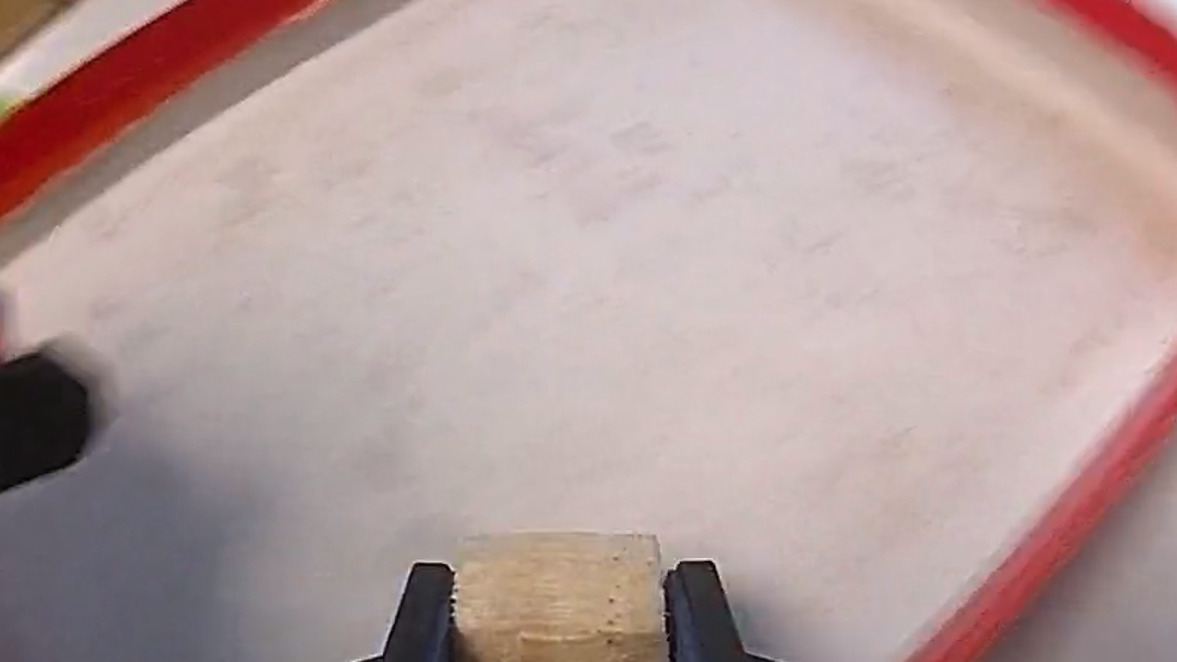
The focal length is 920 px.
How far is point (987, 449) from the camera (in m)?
0.137
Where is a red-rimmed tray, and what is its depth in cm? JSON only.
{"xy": [665, 168], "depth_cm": 17.8}
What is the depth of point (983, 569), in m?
0.127
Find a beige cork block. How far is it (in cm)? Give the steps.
Pixel: (557, 618)
Edges: (454, 623), (664, 623)
Apparent size = 664 - 454 = 210 px
True size ≈ 2.5 cm
Depth = focal length * true size / apparent size = 920 * 2.5 / 210 = 11.0 cm
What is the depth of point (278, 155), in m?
0.198
